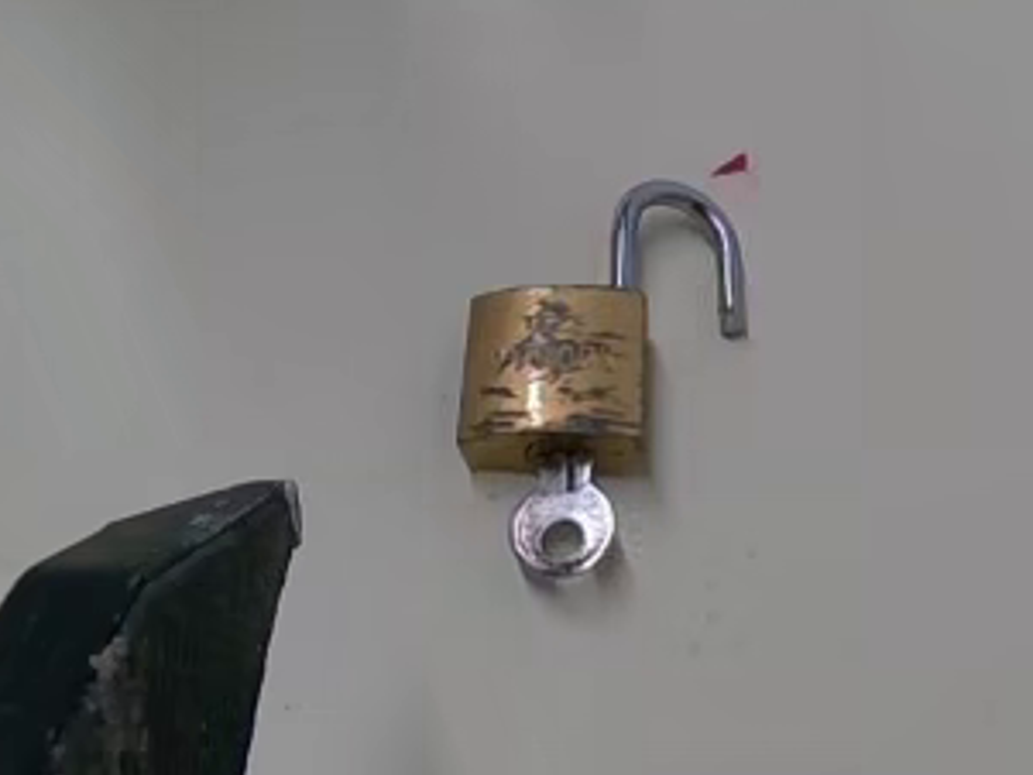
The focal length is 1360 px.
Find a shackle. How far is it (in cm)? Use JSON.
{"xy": [660, 190], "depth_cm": 20.1}
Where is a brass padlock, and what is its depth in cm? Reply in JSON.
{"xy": [554, 402], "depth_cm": 16.9}
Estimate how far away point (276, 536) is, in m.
0.098
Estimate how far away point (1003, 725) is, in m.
0.162
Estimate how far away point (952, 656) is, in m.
0.167
